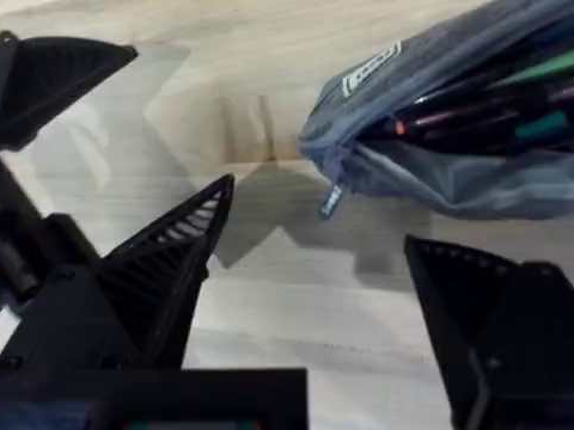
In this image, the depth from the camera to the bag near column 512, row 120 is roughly 0.21 m.
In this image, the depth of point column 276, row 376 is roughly 0.10 m.
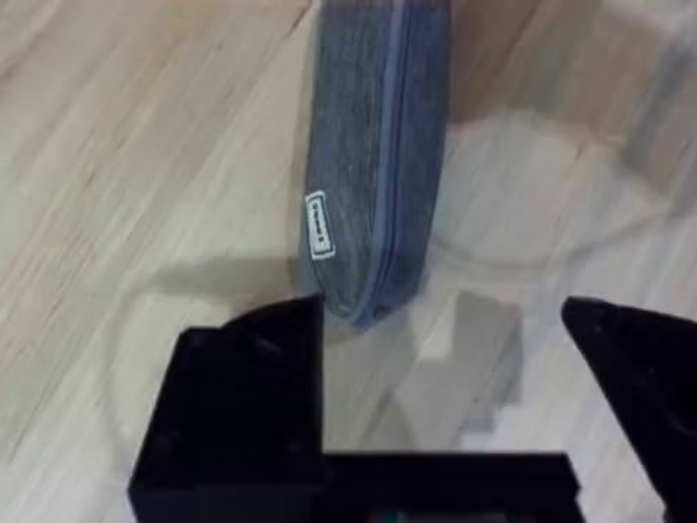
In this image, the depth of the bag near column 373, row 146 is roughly 0.26 m.
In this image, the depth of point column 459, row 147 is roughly 0.36 m.
